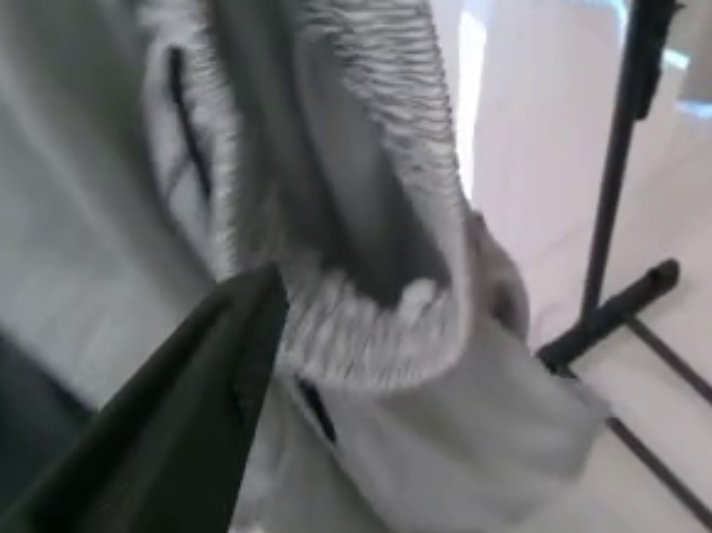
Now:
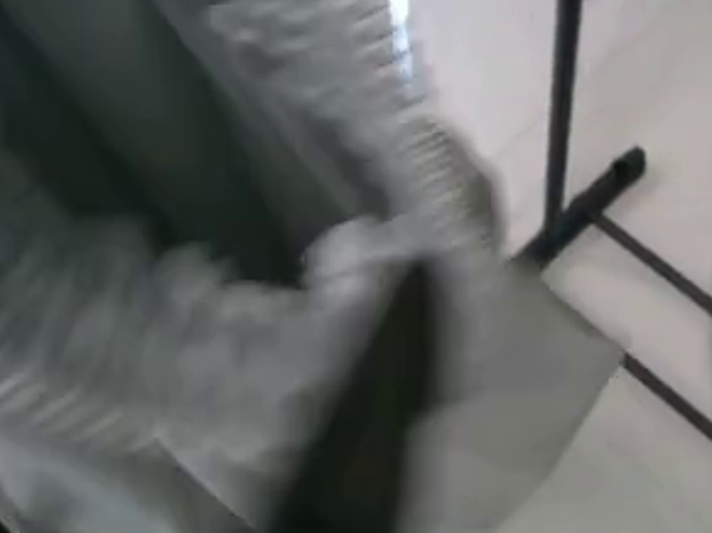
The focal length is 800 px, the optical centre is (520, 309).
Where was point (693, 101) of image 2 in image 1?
out of view
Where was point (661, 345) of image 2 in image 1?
[678, 441]
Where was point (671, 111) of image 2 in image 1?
[709, 231]
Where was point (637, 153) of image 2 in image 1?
[672, 264]
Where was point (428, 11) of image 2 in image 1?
[497, 122]
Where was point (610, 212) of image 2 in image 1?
[642, 315]
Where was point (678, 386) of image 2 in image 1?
[690, 482]
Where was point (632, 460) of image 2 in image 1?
out of view
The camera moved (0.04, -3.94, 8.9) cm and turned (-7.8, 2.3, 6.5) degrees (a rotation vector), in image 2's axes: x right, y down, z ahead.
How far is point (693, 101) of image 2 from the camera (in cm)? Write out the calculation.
In image 1: out of view, so can't triangulate
Depth ~ 126.3 cm
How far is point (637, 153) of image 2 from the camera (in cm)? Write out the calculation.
In image 1: (672, 264)
Lens distortion: small
Without the rotation = (672, 264) rotated by (7.8, -2.3, -6.5) degrees = (629, 139)
Disparity in y = 139 - 153 = -14 px
Pixels from centre = 139 - 309 = -170 px
Depth = (focal length * move down - pixels from centre * move ahead) / disparity = (800 * (-3.94) - (-170) * 8.9) / (-14) = (-3152 - (-1513)) / (-14) = -1639 / (-14) = 117.1 cm
